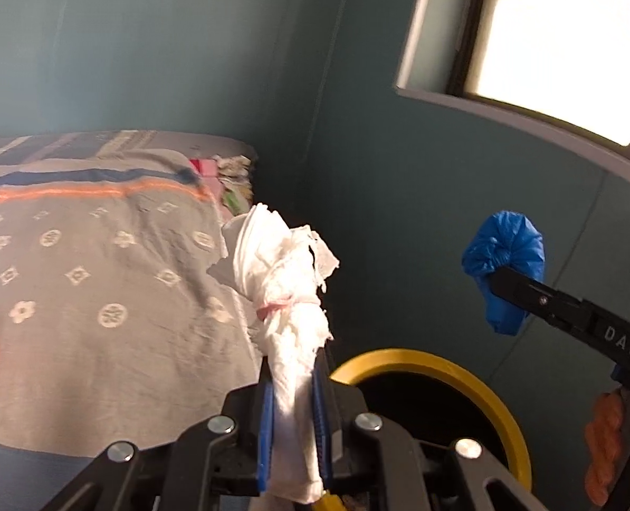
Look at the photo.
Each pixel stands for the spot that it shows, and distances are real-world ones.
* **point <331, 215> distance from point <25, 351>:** 112.2 centimetres
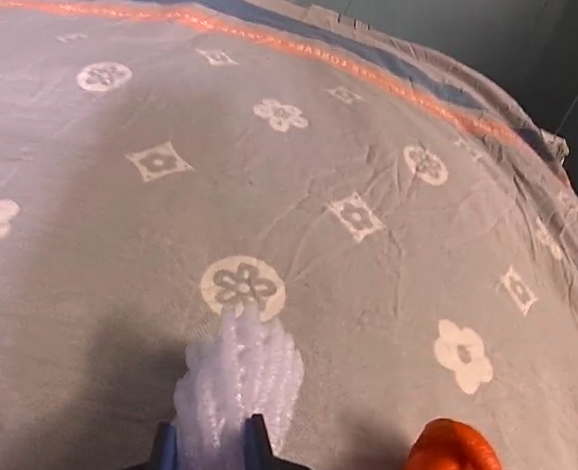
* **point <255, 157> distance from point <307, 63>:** 23.6 centimetres
